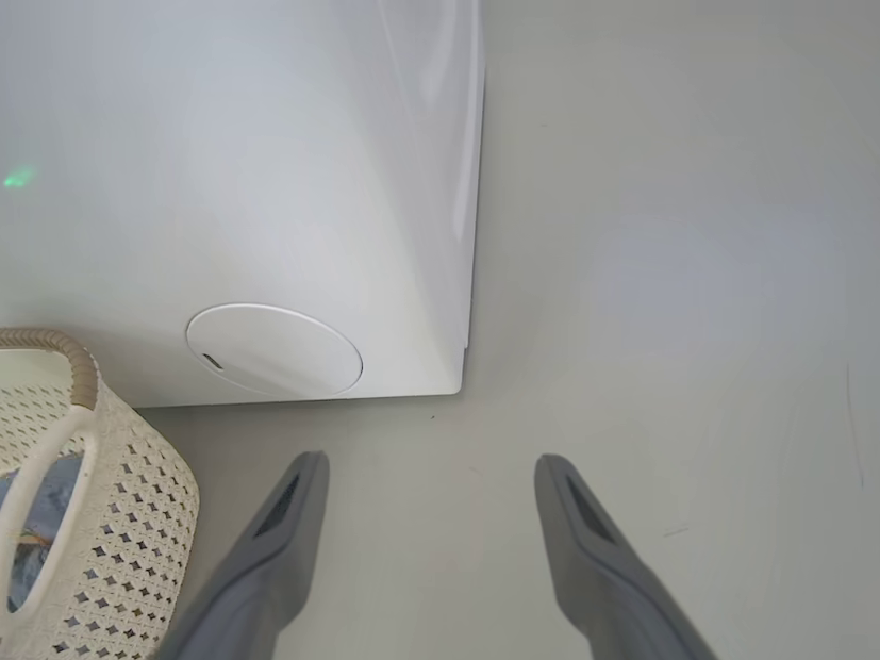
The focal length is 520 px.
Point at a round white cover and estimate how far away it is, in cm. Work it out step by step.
Position in the image: (272, 349)
Edge pixels: (189, 320), (356, 381)
Apparent span = sqrt((356 - 189)^2 + (381 - 320)^2) = 178 px
Real span: about 10.4 cm
Distance from the camera = focal length * real span / apparent span = 520 * 10.4 / 178 = 30.4 cm
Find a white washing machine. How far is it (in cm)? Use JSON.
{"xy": [213, 159], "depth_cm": 19.5}
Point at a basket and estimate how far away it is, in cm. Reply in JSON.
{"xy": [138, 512], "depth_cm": 29.9}
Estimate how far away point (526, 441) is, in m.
0.34
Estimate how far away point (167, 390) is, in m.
0.37
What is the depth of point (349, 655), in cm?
29.7
